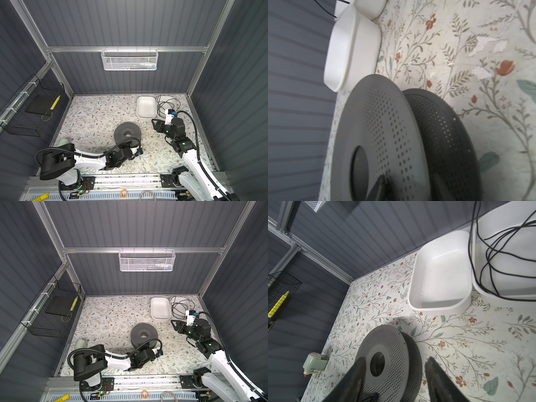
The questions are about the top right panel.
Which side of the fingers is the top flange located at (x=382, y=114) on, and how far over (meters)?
left 0.021
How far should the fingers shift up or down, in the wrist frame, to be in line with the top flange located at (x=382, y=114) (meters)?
up 0.030
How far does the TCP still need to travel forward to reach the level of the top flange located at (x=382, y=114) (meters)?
0.039
